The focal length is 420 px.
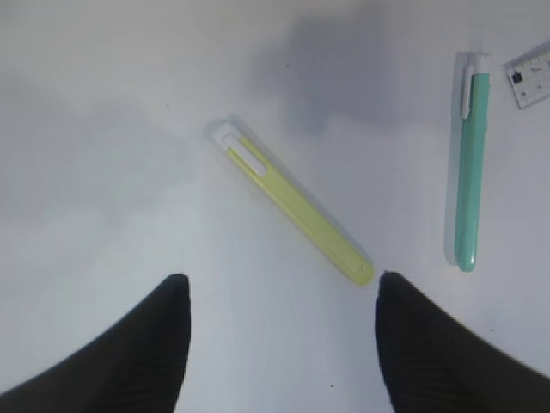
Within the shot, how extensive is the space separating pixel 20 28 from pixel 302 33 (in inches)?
6.15

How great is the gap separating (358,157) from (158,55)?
0.426 feet

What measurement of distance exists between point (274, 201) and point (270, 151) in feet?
0.10

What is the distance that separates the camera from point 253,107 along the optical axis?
0.810 feet

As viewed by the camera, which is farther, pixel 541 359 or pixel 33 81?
pixel 541 359

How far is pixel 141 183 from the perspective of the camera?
0.25 metres

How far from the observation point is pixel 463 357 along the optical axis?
0.08 meters

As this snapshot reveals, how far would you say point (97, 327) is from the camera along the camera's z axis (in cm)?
25.3

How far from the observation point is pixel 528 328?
0.893ft

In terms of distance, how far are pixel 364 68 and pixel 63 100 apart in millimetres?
173

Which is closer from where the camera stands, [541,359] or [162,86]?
[162,86]

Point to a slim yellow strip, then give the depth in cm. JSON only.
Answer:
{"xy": [292, 206], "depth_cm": 24.7}

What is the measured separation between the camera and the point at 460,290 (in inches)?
10.49

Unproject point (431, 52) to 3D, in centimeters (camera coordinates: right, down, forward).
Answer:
(9.2, -8.2, 25.1)

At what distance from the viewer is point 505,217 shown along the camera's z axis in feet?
0.87

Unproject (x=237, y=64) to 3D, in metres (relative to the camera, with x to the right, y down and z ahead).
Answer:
(-0.022, -0.074, 0.244)

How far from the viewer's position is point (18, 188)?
0.795 feet

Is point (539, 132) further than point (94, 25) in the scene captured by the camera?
Yes
